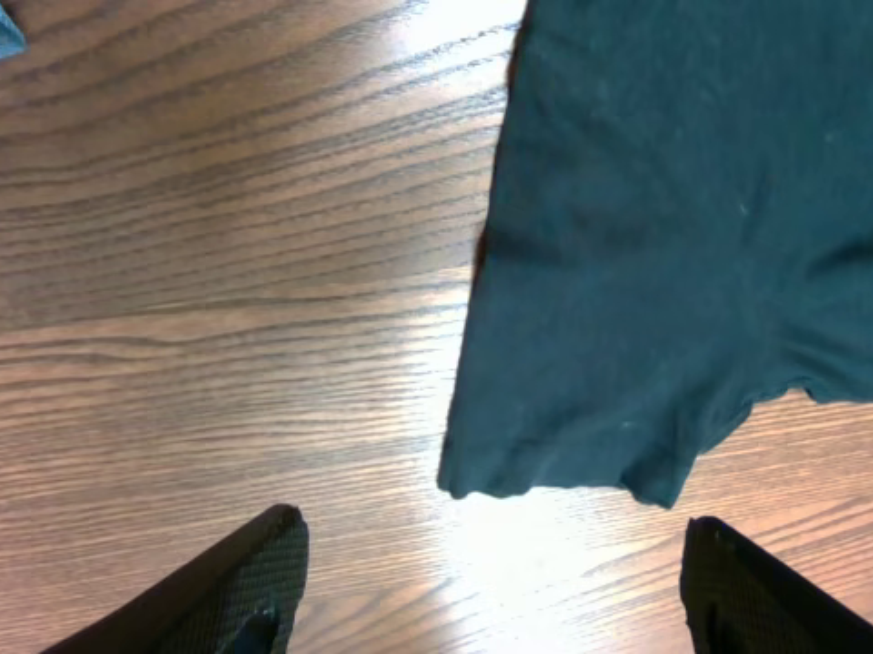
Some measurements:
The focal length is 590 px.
### Gripper-to-T-shirt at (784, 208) alignment offset, please.
right by 11.1 centimetres, up by 1.4 centimetres

### Tool tip moves 10 centimetres along its heading. Still short of the T-shirt afterwards? (yes/no)
yes

